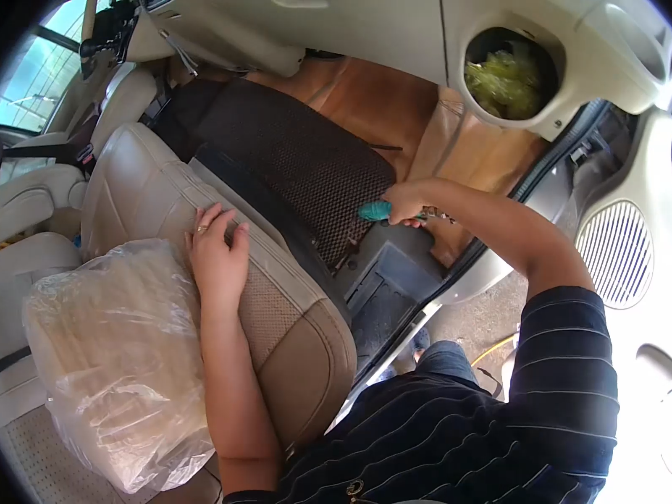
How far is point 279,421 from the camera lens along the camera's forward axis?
265 mm

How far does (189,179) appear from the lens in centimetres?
36.0

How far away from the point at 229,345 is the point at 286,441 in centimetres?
15.2

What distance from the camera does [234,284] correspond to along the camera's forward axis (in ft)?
0.842

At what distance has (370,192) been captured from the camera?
69.8cm

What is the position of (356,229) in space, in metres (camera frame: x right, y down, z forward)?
(0.054, -0.058, 0.675)

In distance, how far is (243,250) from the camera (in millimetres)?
278

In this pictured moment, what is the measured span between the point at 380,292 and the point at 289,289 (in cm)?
58.7

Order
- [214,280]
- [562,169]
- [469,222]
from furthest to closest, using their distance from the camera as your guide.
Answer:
1. [562,169]
2. [469,222]
3. [214,280]

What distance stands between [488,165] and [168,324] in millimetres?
570

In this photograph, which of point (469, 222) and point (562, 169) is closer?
point (469, 222)

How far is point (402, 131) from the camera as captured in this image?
650 millimetres

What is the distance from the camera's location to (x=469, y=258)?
525mm

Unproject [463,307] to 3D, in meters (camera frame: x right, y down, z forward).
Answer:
(0.647, 0.281, 1.181)

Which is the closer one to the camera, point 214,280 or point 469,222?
point 214,280

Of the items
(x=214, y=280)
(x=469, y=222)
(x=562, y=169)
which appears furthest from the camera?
(x=562, y=169)

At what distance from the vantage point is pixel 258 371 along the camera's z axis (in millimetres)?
276

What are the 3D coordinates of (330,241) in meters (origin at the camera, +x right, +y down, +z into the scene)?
(-0.014, -0.027, 0.675)

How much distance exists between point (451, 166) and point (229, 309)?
47.2 centimetres

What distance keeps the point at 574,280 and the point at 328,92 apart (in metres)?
0.769

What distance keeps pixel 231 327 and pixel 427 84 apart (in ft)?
2.657

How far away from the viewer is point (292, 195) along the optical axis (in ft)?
2.265
